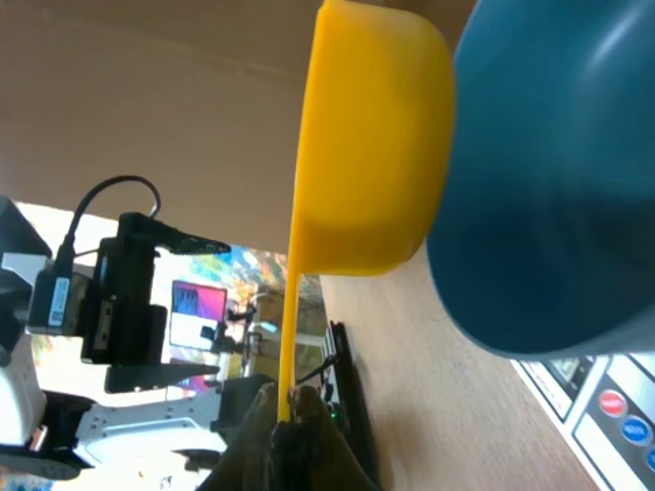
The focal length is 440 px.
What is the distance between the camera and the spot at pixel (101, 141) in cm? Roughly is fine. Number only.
92
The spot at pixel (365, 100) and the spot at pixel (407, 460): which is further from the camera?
spot at pixel (407, 460)
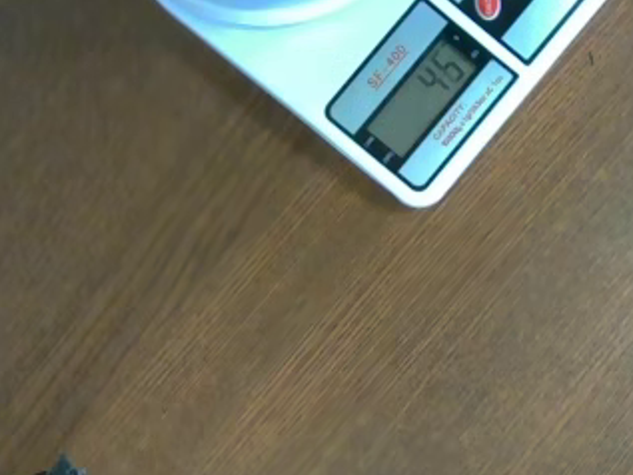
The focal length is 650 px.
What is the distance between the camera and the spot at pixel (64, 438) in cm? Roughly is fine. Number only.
31
